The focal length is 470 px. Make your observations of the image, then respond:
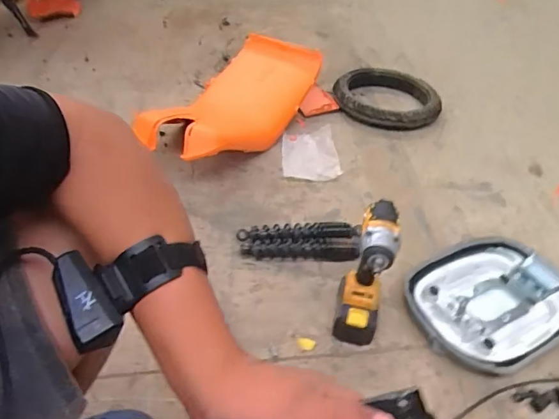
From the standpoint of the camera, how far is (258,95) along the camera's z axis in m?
1.474

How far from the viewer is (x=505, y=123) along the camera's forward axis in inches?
69.96

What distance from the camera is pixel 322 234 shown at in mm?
1063

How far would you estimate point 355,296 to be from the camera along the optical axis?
861mm

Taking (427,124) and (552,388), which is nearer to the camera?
(552,388)

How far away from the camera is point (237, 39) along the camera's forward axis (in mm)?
1981

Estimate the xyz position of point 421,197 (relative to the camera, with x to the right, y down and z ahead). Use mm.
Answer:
(385, -34, 1274)

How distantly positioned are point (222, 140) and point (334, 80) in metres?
0.815

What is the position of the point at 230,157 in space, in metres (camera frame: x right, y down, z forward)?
(-0.136, -0.144, 1.298)

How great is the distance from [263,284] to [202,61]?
1094mm

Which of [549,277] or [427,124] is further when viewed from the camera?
[427,124]

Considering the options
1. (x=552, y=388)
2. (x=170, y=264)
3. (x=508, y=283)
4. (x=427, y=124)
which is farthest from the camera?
(x=427, y=124)

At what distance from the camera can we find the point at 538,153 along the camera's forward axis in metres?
1.582

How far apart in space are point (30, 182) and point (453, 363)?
2.602 feet

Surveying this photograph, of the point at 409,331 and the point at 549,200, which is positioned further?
the point at 549,200

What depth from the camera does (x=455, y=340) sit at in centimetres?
89.9

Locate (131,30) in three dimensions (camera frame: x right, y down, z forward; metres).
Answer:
(-0.599, -0.725, 1.904)

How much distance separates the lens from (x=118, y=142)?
37.8 centimetres

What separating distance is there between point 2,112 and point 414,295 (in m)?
0.839

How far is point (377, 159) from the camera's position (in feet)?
4.596

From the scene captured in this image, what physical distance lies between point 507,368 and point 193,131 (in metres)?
0.824

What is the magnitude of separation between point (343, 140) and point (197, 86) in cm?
53.6

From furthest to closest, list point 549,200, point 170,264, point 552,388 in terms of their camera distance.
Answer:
point 549,200 → point 552,388 → point 170,264
